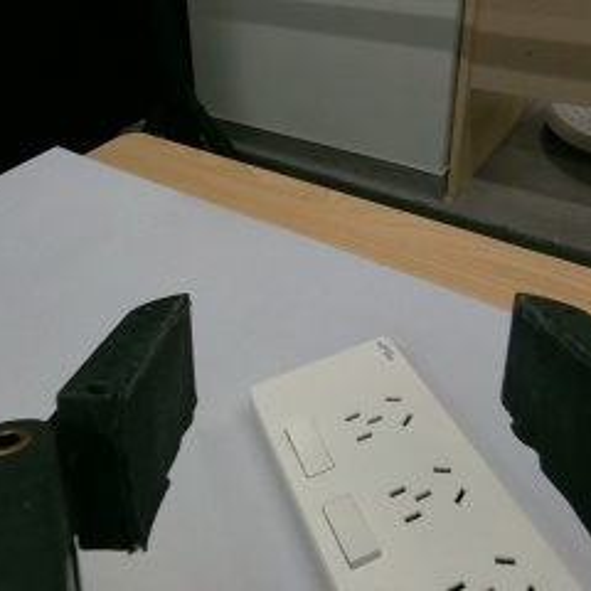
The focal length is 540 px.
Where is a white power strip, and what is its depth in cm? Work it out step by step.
Location: (414, 523)
Edge pixels: (320, 561), (471, 446)
Apparent size = sqrt((471 - 320)**2 + (561 - 446)**2) = 190 px
Actual size ~ 8.6 cm
Distance from the camera = focal length * actual size / apparent size = 540 * 8.6 / 190 = 24.4 cm
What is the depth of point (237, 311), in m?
0.37
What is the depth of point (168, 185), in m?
0.54
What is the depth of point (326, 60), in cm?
150.2
